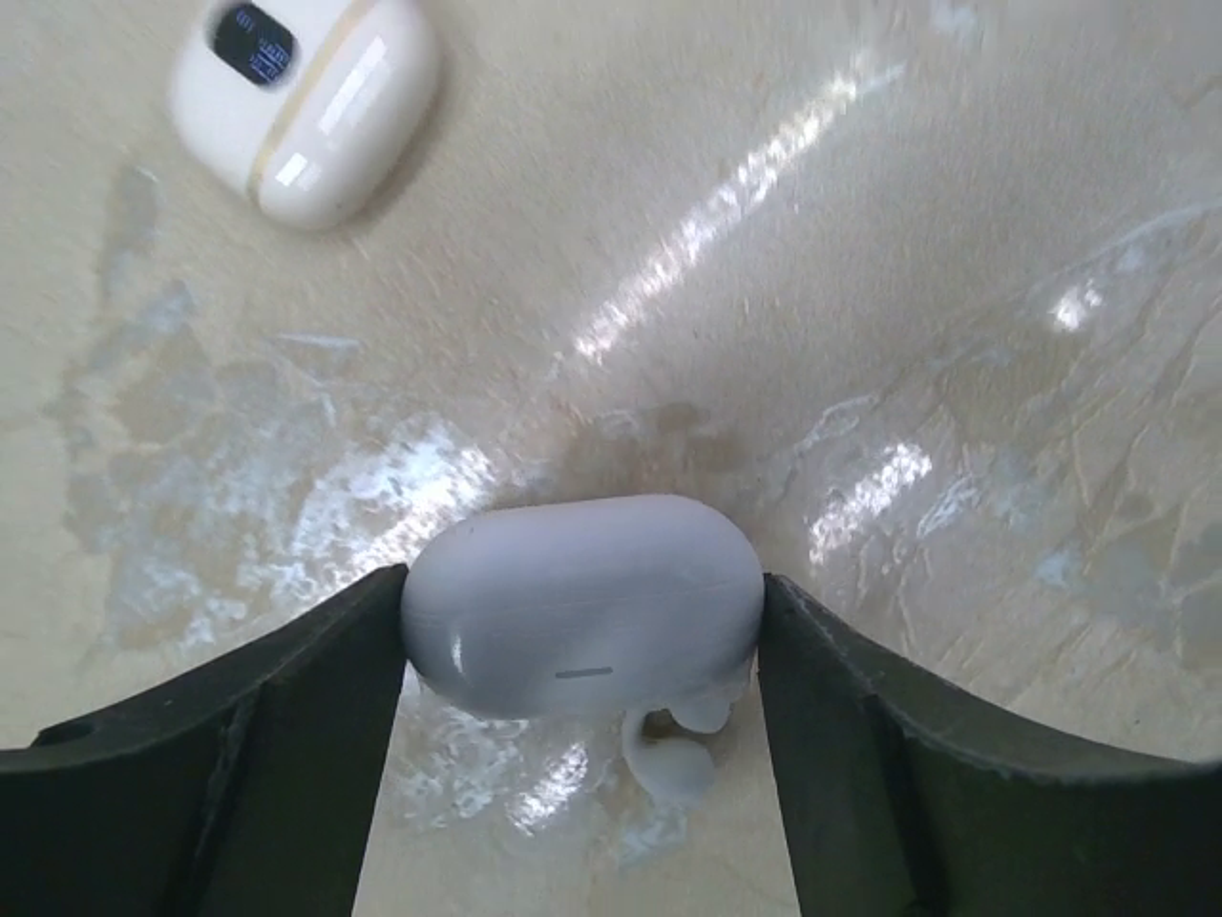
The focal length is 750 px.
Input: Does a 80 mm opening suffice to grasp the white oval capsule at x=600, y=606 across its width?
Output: Yes.
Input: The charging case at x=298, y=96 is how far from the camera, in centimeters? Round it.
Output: 14 cm.
